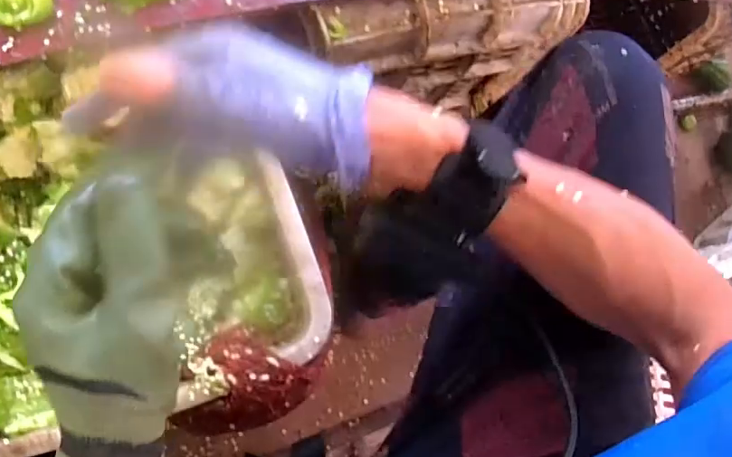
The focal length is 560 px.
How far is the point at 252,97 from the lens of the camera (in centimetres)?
23.0

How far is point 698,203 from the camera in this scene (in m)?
0.942

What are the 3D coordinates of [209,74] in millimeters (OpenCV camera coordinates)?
(-64, -66, 224)

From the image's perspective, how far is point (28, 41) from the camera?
32.5cm

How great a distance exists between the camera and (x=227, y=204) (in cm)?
44.2

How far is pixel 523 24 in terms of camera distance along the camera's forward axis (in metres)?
0.486

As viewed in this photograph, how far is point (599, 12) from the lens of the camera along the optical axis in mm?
954

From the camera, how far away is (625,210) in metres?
0.270

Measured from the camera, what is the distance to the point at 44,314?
184mm

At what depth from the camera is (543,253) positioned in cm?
28.1
